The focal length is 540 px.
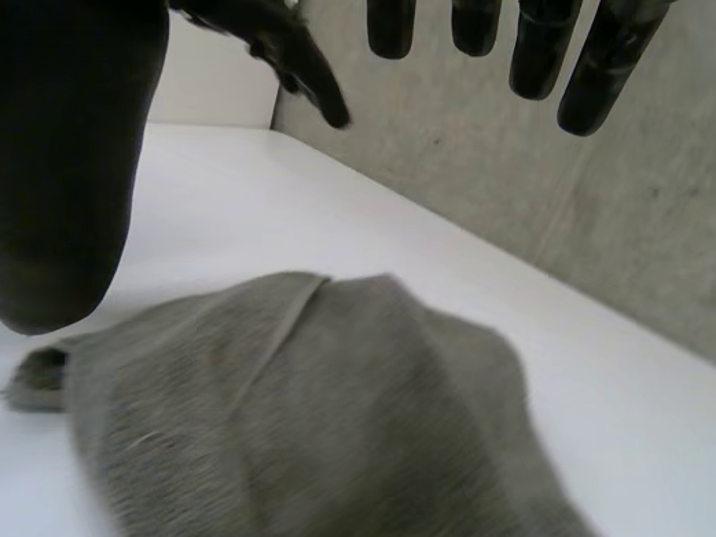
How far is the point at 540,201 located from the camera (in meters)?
0.72

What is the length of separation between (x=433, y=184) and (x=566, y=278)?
0.24 m

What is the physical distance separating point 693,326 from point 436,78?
477mm

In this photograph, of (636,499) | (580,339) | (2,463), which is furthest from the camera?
(580,339)

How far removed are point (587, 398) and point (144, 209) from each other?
0.45 m

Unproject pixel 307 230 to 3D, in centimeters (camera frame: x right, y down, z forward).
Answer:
(-5.8, -4.4, 61.9)

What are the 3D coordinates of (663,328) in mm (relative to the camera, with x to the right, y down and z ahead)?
(365, 72, 640)

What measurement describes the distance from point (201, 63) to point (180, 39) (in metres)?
0.05

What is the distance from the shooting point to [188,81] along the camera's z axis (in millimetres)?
855

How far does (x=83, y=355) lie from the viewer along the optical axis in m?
0.31

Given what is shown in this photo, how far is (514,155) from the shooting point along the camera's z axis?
73.2 centimetres

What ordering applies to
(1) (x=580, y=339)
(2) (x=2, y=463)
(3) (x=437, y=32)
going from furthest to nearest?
(3) (x=437, y=32)
(1) (x=580, y=339)
(2) (x=2, y=463)

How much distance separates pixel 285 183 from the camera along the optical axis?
745 millimetres

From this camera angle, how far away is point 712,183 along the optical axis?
0.58 m

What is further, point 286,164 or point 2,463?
point 286,164

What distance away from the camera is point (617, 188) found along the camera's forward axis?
2.134 ft

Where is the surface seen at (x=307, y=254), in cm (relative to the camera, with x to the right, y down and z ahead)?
(-5.2, -1.4, 55.9)

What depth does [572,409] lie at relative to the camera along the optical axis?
446mm

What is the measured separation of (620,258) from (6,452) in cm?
64.0

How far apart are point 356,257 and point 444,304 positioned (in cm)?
10.9

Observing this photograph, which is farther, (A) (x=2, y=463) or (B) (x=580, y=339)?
(B) (x=580, y=339)

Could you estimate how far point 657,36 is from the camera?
0.60 meters
